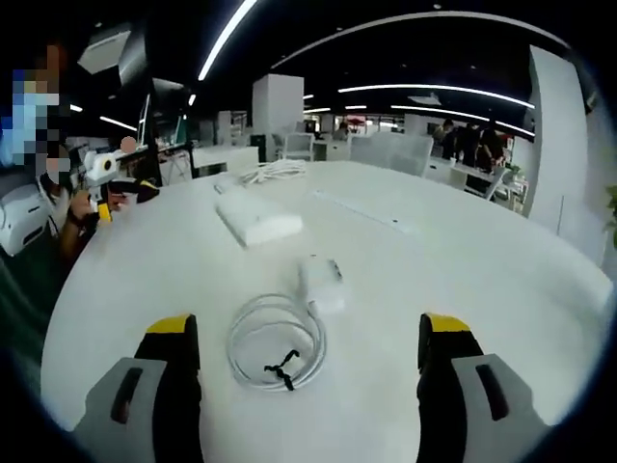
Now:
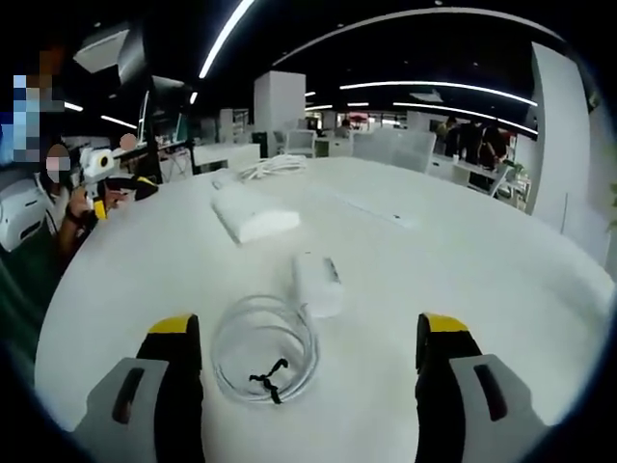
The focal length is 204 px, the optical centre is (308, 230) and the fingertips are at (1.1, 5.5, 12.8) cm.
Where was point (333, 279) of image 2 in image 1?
[337, 279]
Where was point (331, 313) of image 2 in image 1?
[336, 311]
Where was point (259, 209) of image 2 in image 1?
[263, 214]
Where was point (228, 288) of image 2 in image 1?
[234, 289]
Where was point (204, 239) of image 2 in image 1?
[211, 242]
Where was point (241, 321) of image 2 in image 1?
[253, 318]
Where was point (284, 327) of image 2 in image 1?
[295, 322]
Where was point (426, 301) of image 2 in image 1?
[425, 303]
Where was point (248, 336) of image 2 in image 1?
[260, 331]
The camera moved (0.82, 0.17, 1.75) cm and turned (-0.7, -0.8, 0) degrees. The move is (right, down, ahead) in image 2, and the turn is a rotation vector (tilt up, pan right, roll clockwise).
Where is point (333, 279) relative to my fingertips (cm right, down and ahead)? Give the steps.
Same point in image 1: (337, 279)
Lens distortion: small
Corrected for the turn = (337, 279) rotated by (0.7, 0.8, 0) degrees = (340, 276)
Shift in x = 340 − 333 = 7 px, too small to triangulate
Estimated depth ≈ 15.0 cm
Right of the camera = (x − centre x) × depth / focal length = (333 − 308) × 15.0 / 204 = 1.8 cm
Down from the camera = (y − centre y) × depth / focal length = (279 − 230) × 15.0 / 204 = 3.6 cm
Offset = (right, down, depth) − fingertips = (1.8, 3.6, 15.0) − (1.1, 5.5, 12.8) = (0.7, -1.9, 2.2) cm
Would closing now pinch that exact spot? no
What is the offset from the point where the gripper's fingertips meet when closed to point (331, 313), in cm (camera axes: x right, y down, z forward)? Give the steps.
Same point in image 1: (336, 311)
Lens distortion: small
Corrected for the turn = (336, 311) rotated by (0.7, 0.8, 0) degrees = (339, 308)
Shift in x = 339 − 331 = 8 px, too small to triangulate
Estimated depth ≈ 15.4 cm
Right of the camera ≈ 1.8 cm
Down from the camera ≈ 6.7 cm
Offset = (right, down, depth) − fingertips = (1.8, 6.7, 15.4) − (1.1, 5.5, 12.8) = (0.7, 1.2, 2.6) cm
Would closing now pinch that exact spot? no
